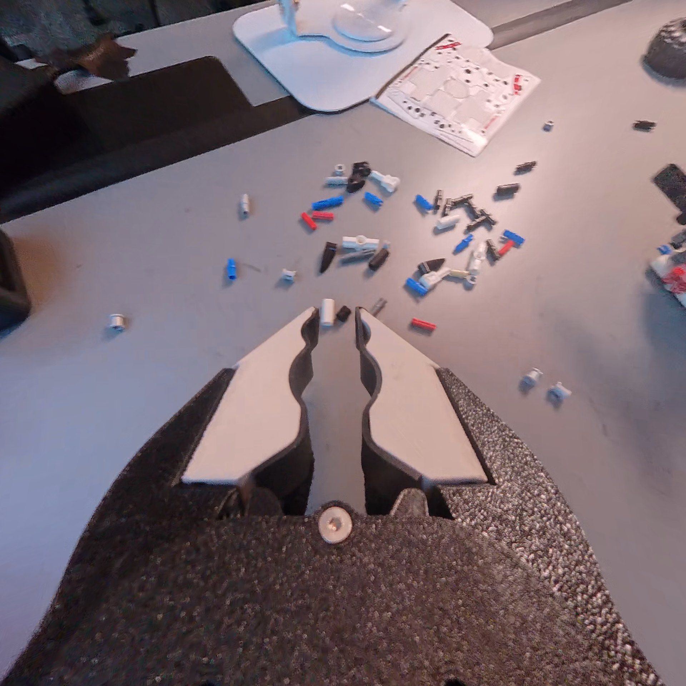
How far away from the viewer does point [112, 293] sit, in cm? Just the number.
18.5
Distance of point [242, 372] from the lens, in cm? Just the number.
9.4
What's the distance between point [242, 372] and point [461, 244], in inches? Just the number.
7.0
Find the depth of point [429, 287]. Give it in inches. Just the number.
7.4
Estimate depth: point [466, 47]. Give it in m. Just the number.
0.281
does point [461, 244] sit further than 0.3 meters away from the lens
Nope.
